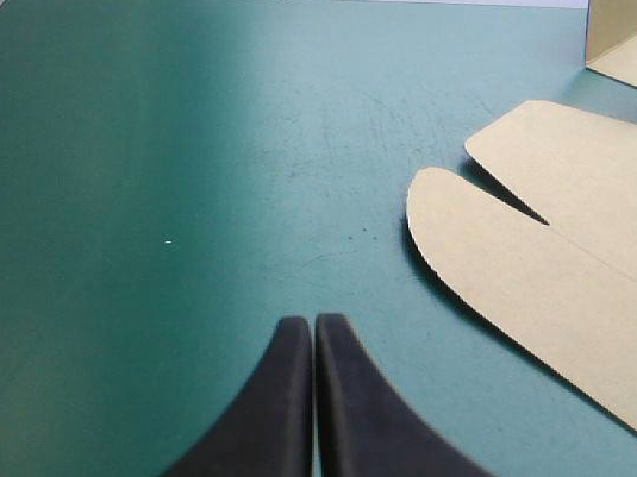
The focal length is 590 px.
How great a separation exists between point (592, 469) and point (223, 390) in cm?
18.4

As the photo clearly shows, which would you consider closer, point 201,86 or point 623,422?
point 623,422

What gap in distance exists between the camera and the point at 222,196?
42.7cm

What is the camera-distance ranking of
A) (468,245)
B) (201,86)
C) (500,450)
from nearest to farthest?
(500,450)
(468,245)
(201,86)

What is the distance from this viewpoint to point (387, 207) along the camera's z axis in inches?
16.95

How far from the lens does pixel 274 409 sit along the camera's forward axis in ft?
0.273

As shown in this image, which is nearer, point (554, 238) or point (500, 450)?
point (500, 450)

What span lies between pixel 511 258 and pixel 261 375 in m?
0.335

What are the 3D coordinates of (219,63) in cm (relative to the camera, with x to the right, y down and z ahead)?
(-10.0, -17.7, 58.4)

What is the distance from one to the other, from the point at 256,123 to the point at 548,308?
0.908 feet

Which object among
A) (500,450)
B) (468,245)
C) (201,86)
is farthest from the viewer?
(201,86)

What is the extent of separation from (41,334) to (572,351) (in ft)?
0.978

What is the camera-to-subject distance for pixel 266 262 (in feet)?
1.248

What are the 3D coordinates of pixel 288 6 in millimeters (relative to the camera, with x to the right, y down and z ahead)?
(-36, -285, 707)

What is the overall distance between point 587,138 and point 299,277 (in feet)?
1.010

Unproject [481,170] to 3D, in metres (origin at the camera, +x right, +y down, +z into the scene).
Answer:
(0.131, -0.055, 0.474)

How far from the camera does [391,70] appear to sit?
1.954ft

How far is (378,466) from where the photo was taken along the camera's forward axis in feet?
0.227

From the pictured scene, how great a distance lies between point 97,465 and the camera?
278 mm

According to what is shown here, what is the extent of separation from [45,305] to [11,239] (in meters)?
0.067

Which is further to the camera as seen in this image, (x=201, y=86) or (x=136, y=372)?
(x=201, y=86)

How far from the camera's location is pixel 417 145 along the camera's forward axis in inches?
19.42

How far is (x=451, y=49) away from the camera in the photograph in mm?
641
